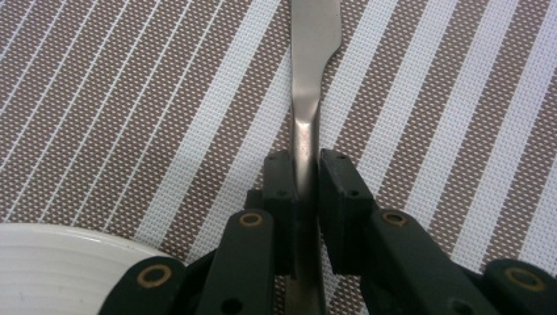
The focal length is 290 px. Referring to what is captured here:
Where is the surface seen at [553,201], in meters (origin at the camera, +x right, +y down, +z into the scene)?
(0.105, 0.016, 0.108)

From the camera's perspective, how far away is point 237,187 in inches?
4.37

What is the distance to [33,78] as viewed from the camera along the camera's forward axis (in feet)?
0.391

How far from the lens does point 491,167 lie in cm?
10.9

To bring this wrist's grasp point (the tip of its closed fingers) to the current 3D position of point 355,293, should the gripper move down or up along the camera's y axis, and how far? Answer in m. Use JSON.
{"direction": "down", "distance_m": 0.037}

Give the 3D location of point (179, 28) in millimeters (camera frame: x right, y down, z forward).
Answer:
(-41, -55, 119)

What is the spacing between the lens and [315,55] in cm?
9.7

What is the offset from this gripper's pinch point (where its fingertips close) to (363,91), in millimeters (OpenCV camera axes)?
(25, -35, 1)

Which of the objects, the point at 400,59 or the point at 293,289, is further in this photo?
the point at 400,59

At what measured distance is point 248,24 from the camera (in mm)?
119

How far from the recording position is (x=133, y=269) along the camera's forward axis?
0.058 metres

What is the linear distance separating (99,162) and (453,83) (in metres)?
0.146

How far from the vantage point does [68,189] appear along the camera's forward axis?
11.3cm

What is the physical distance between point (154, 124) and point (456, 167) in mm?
120

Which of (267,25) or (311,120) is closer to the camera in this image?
(311,120)

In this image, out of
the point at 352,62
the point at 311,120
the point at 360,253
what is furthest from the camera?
the point at 352,62

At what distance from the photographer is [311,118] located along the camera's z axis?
0.311 ft

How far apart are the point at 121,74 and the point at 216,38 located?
42 mm

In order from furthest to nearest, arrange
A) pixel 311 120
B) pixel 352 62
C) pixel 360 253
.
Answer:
1. pixel 352 62
2. pixel 311 120
3. pixel 360 253

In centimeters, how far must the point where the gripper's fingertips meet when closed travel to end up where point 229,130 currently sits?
3.4

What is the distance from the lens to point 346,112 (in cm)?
11.3

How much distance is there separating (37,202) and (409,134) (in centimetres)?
14.9

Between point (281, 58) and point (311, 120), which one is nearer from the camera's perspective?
point (311, 120)

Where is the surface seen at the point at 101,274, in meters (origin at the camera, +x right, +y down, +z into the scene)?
(-0.049, 0.033, 0.079)

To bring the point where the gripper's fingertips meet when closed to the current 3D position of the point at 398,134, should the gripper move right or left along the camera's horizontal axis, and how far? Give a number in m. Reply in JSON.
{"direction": "right", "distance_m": 0.038}

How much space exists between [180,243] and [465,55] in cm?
13.5

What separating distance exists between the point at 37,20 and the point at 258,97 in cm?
10.2
